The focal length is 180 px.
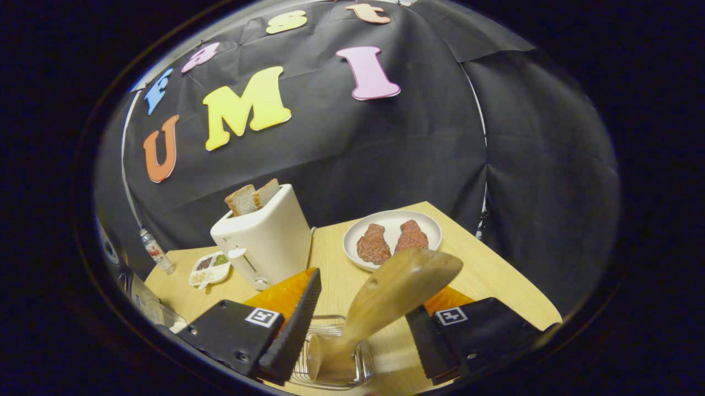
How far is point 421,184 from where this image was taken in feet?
1.965

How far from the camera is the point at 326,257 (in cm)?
34.1

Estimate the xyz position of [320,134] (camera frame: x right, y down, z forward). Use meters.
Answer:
(-0.108, -0.238, 0.510)

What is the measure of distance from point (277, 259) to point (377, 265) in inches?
6.32

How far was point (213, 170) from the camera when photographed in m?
0.486

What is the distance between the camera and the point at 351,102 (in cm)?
48.7

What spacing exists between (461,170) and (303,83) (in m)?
0.690

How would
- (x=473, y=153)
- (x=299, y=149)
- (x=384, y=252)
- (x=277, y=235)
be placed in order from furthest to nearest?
(x=473, y=153) → (x=299, y=149) → (x=384, y=252) → (x=277, y=235)

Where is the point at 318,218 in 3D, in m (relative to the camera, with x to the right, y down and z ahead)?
(-0.124, 0.063, 0.589)

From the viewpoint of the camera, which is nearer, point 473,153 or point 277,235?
point 277,235

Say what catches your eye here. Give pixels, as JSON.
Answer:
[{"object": "table", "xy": [495, 286]}]

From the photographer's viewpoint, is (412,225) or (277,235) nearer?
(277,235)

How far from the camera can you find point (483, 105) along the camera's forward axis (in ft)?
1.596

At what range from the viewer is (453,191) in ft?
2.048

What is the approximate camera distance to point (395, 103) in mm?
499

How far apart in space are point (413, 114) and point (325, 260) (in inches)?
22.54

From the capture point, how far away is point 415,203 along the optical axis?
61.9cm

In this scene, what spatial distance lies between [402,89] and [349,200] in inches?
19.20
